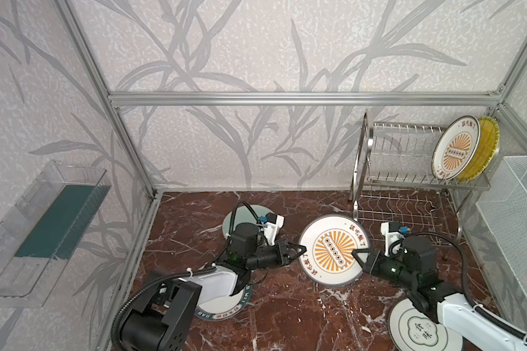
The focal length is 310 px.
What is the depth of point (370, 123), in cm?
83.0
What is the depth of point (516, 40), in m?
0.862
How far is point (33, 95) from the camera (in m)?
0.711
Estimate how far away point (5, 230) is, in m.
0.637
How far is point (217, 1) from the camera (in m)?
0.789
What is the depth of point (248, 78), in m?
0.945
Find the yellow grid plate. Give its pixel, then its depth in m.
(490, 134), 0.807 m
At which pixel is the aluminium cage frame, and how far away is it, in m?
(115, 99), 0.961 m
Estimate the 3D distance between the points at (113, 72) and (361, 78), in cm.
73.1
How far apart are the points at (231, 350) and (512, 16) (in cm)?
115.0
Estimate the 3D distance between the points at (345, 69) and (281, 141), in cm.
32.2
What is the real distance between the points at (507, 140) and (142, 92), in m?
1.136
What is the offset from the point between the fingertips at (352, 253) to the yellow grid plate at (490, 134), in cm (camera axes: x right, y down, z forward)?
34.2, -31.0, -4.7
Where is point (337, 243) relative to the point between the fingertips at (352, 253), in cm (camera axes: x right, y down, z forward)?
-4.1, -2.5, 1.5
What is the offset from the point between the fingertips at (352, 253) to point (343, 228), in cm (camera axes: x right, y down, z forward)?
-2.1, -6.5, 2.1
